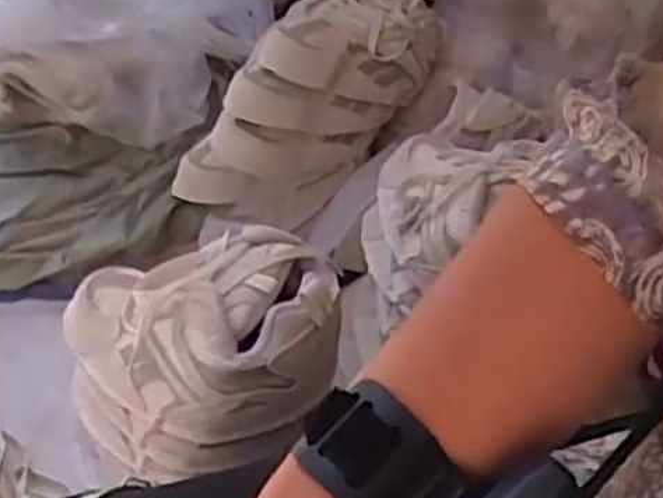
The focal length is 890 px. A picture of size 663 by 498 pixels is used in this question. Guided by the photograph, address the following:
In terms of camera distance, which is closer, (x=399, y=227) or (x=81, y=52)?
(x=399, y=227)

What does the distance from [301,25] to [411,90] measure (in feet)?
0.505

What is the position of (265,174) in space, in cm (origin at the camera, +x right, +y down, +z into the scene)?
(-6.4, -7.3, 86.1)

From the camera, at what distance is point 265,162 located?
2.791ft

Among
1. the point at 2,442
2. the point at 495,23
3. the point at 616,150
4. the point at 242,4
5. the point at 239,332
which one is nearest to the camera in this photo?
the point at 616,150

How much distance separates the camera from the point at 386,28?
87.8 cm

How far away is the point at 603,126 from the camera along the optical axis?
0.946 ft

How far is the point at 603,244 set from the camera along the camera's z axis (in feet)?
0.962

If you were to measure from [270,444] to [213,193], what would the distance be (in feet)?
1.169

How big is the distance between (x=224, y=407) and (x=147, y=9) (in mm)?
712

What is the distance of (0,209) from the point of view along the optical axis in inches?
39.06

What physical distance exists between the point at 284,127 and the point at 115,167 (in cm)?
33.4

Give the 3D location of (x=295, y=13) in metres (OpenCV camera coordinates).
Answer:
(-0.035, -0.234, 0.870)

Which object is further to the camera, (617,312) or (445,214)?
(445,214)

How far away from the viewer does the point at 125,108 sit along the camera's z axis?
1.057 m

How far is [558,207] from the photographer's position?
0.975ft

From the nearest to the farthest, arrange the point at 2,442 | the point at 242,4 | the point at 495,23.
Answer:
1. the point at 2,442
2. the point at 495,23
3. the point at 242,4

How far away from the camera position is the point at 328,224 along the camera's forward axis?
951 millimetres

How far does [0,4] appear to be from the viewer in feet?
3.328

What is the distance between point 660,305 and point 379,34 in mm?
622

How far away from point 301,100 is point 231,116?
70mm

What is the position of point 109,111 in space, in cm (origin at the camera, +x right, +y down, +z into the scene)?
(-26.0, -16.3, 105.4)

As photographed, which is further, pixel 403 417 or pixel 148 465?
pixel 148 465
